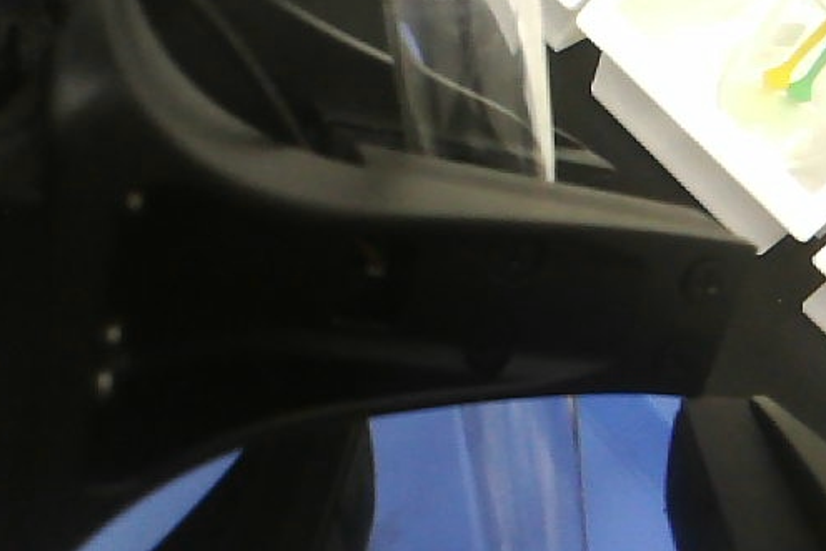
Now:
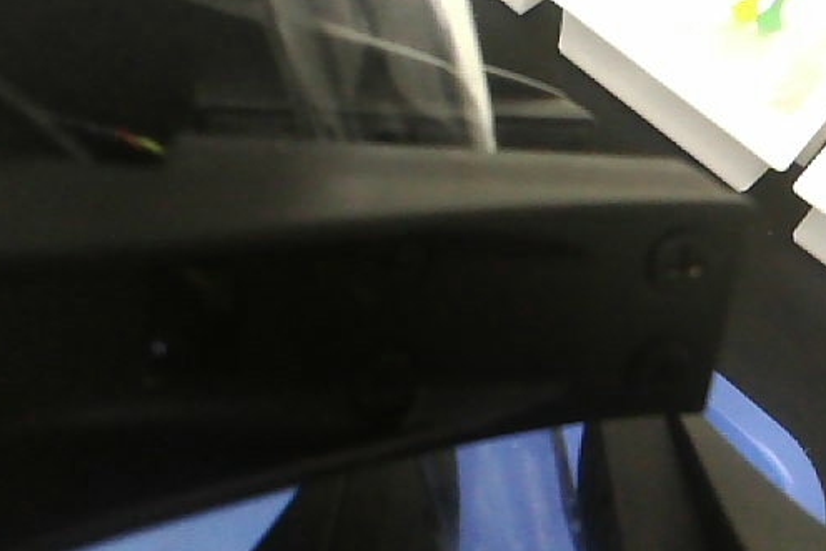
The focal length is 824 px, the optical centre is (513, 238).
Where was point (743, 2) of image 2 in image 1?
[775, 69]
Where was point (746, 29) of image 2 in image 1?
[775, 96]
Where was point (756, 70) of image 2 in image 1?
[783, 138]
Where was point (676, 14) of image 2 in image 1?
[711, 72]
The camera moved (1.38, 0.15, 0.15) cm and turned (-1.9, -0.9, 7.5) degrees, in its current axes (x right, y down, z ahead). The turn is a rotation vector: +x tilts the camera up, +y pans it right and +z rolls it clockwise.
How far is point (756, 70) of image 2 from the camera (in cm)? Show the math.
In image 1: (783, 138)
Lens distortion: small
With the camera's turn undone = (783, 138) rotated by (1.9, 0.9, -7.5) degrees = (781, 74)
Disparity in x = 781 - 756 = 25 px
Pixels from centre = 781 - 513 = 268 px
Depth = (focal length * move right - pixels from centre * move ahead) / disparity = (824 * 1.38 - 268 * 0.15) / 25 = (1137.12 - 40.2) / 25 = 1096.92 / 25 = 43.9 cm
